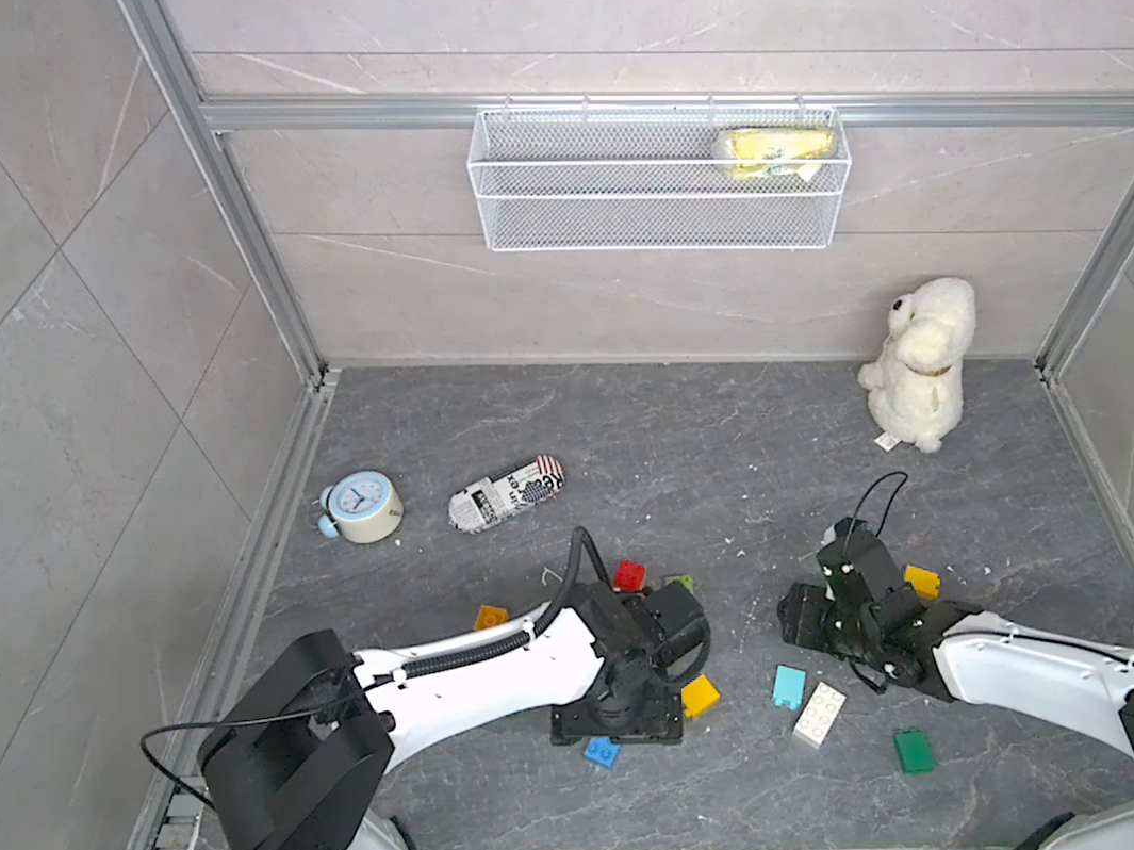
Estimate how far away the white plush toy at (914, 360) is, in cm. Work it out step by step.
Opposite edges: (903, 441), (926, 280)
Physical size ≈ 22.6 cm
Size in the image = √((926 − 903)² + (441 − 280)²) = 163 px
Focal length ≈ 780 px
Distance = focal length × physical size ÷ size in the image = 780 × 22.6 ÷ 163 = 108.1 cm
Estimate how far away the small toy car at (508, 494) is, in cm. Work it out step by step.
Opposite edges: (450, 518), (566, 470)
Physical size ≈ 16.5 cm
Size in the image = √((566 − 450)² + (518 − 470)²) = 126 px
Distance = focal length × physical size ÷ size in the image = 780 × 16.5 ÷ 126 = 102.1 cm
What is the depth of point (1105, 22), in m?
0.878
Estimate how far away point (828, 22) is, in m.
0.870
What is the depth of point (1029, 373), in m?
1.236
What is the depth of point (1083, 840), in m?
0.596
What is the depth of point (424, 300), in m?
1.170
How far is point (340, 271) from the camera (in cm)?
113.4
